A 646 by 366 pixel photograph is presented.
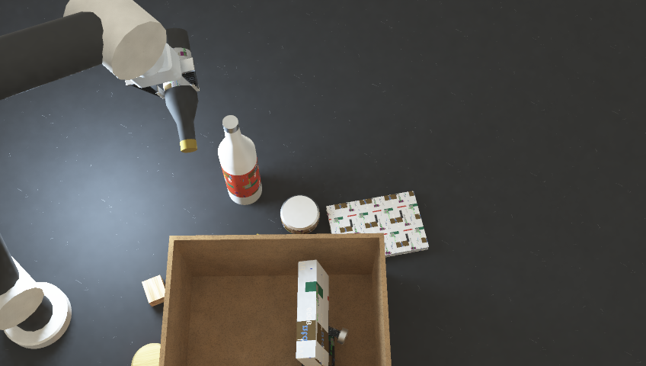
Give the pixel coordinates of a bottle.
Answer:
[239,164]

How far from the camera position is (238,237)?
1.325m

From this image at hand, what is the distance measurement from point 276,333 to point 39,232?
57.0 cm

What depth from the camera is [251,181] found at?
4.930 ft

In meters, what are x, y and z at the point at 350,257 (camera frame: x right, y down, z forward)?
(0.056, 0.149, 1.422)

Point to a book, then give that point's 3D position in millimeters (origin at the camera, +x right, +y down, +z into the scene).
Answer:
[382,219], at (131, 80, 1563)

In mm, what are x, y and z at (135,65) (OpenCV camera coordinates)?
(-276, -172, 1047)

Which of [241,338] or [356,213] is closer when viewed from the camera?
[241,338]

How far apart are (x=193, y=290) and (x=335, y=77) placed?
24.40 inches

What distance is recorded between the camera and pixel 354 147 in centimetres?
165.7

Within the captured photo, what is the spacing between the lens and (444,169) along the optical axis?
1.633 meters

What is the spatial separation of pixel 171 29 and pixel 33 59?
1.404 ft

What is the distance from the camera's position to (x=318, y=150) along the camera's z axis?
5.424 ft

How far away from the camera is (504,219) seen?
5.184 feet

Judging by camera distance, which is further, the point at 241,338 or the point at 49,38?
the point at 241,338

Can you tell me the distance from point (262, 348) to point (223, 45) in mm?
768

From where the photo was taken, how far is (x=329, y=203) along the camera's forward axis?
1.595 meters

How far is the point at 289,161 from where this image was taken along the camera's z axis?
1641 millimetres

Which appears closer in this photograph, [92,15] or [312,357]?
[92,15]
